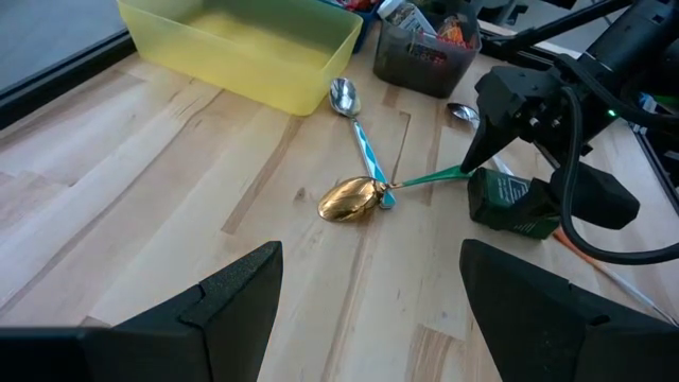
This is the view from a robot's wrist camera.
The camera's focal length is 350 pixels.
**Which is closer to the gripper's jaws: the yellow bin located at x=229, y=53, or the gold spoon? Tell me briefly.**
The gold spoon.

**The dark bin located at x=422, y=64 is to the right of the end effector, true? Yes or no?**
Yes

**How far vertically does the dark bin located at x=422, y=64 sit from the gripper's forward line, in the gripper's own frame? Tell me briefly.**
63 millimeters up in the wrist view.

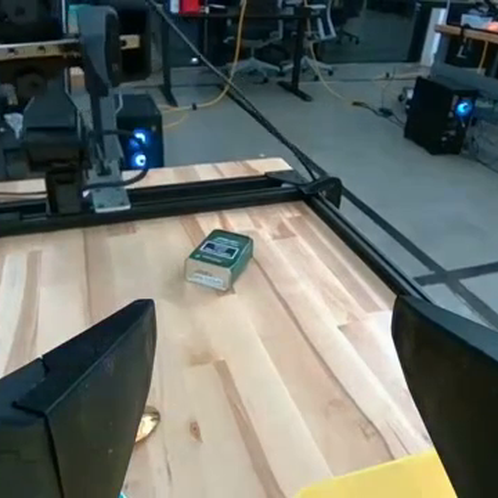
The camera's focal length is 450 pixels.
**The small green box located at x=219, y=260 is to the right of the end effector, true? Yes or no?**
No

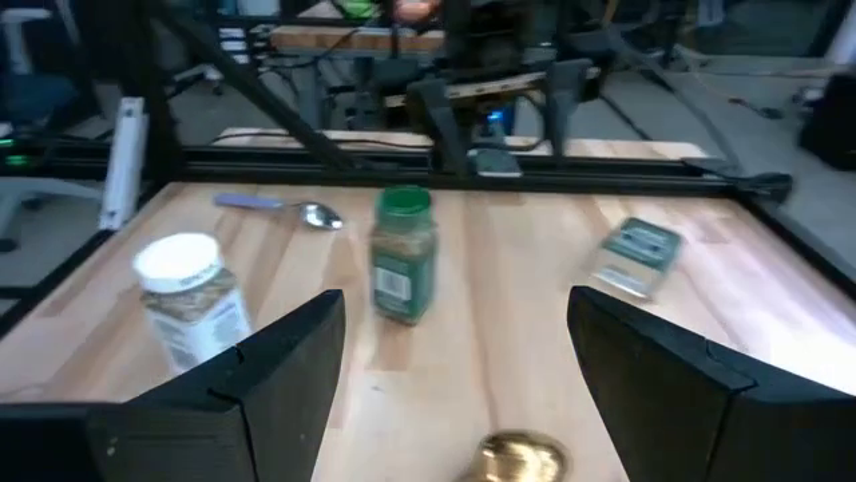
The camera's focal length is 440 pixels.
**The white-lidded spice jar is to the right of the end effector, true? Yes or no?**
No

